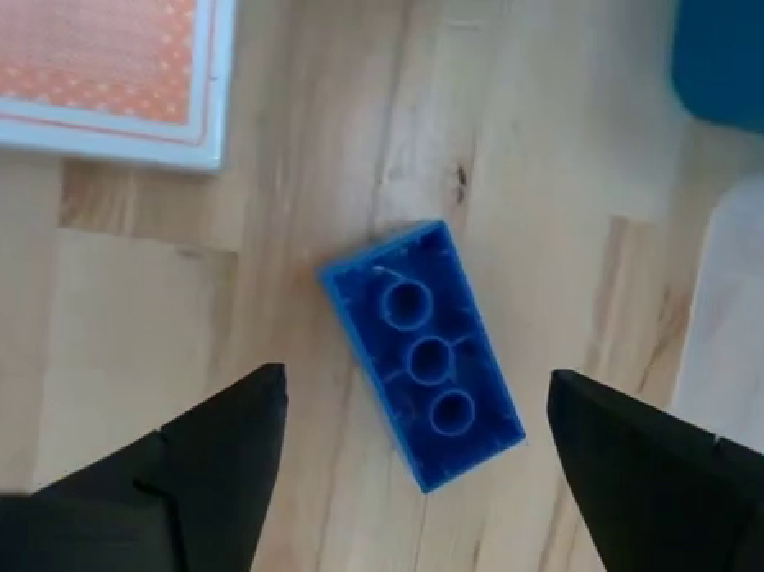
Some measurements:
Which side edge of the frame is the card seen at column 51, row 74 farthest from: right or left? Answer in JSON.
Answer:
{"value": "right"}
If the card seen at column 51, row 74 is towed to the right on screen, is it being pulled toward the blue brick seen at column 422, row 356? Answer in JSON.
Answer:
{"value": "yes"}
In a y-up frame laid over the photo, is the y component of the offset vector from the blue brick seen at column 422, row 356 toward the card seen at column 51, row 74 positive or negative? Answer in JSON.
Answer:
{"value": "positive"}
